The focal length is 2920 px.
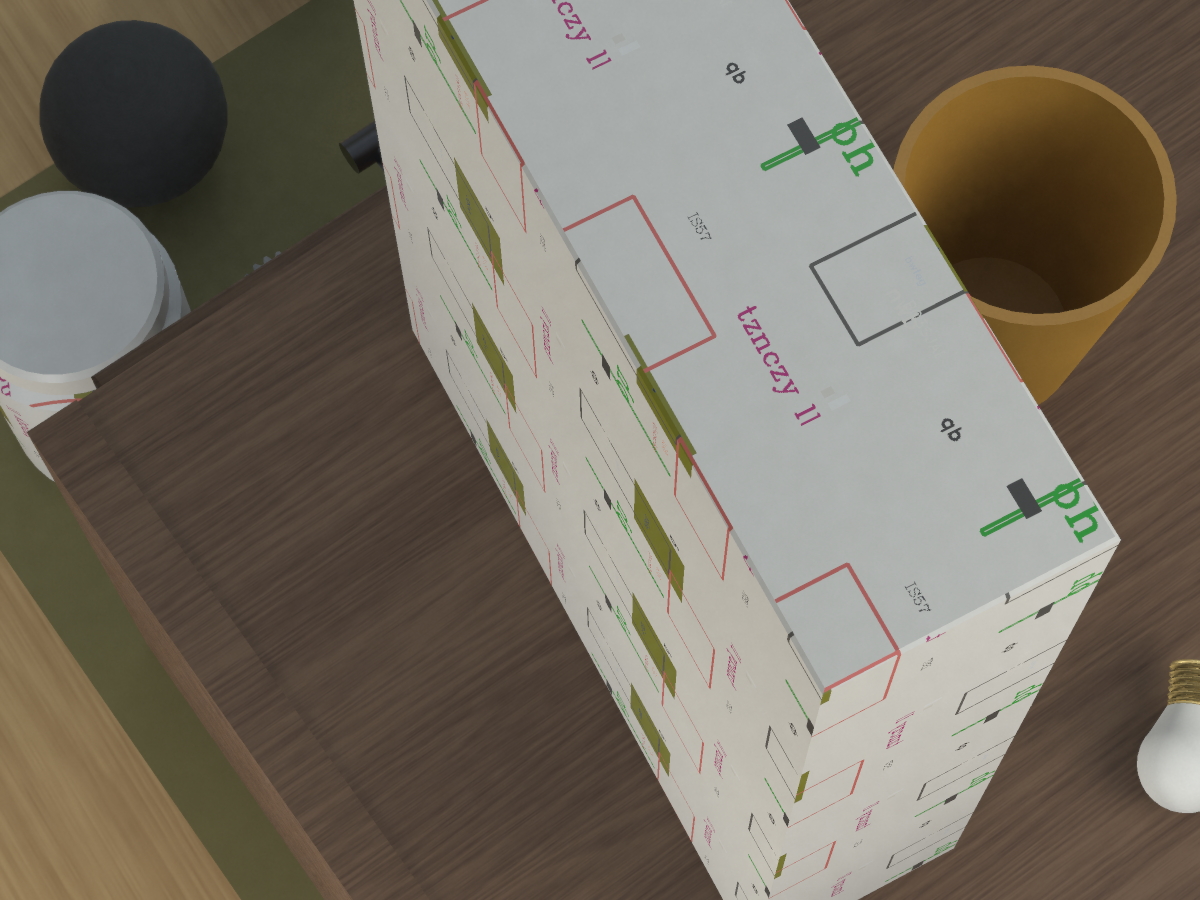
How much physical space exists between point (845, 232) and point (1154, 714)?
28.6cm

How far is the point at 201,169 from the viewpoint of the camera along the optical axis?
102.0cm

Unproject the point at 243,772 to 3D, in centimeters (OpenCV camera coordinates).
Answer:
(-11.1, 10.1, 91.3)

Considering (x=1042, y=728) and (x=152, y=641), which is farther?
(x=152, y=641)

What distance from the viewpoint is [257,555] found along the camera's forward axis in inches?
30.80

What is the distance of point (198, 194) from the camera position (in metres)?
1.05

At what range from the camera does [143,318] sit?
0.92 meters

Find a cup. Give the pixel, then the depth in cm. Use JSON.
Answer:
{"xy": [1041, 207], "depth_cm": 77.6}

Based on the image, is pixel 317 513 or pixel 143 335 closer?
pixel 317 513

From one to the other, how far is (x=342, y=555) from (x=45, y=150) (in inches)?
13.21

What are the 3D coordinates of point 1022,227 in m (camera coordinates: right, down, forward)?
(0.114, -0.060, 0.788)

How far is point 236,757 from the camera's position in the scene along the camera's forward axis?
2.904 ft

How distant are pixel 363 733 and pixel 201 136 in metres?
0.31

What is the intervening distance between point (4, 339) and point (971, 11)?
1.038 ft

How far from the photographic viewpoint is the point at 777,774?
1.896 feet

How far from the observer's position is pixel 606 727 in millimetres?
766

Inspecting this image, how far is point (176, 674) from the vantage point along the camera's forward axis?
91.3 cm

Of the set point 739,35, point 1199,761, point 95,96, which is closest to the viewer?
point 739,35
